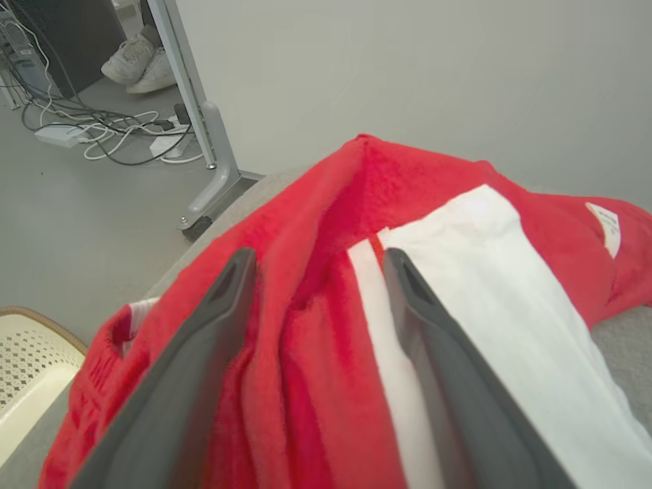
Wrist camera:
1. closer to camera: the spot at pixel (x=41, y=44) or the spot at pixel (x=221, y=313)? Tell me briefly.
Looks like the spot at pixel (x=221, y=313).
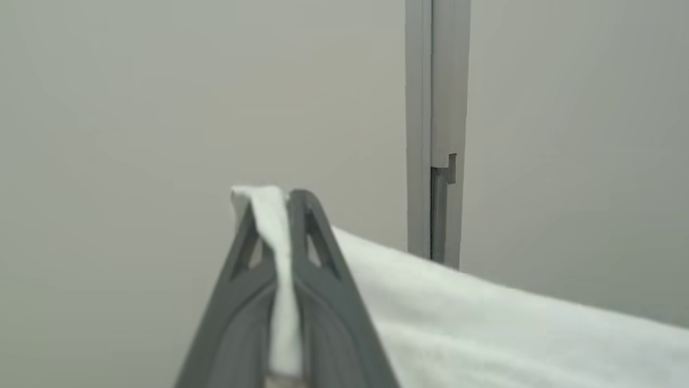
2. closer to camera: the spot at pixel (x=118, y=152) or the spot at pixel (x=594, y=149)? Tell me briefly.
Looks like the spot at pixel (x=118, y=152).
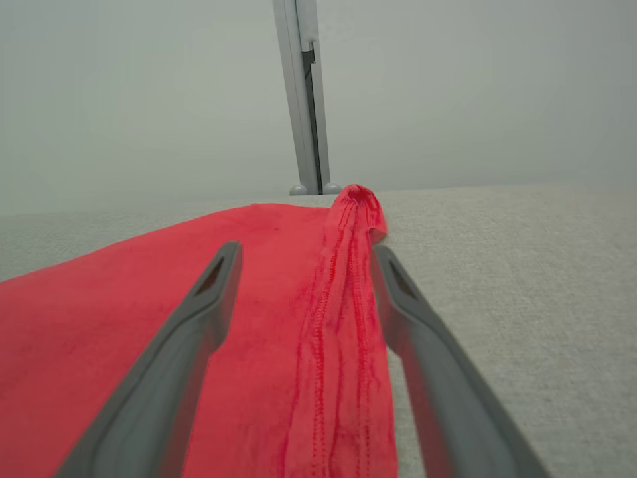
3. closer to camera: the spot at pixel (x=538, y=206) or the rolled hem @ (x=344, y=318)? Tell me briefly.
Looks like the rolled hem @ (x=344, y=318).
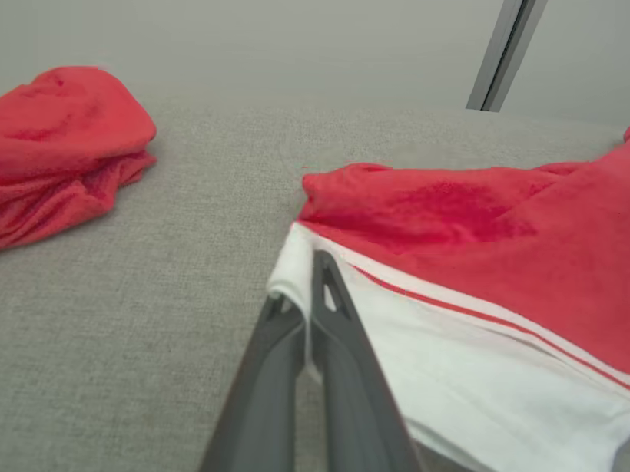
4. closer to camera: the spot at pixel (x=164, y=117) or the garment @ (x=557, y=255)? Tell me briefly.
Looks like the garment @ (x=557, y=255).
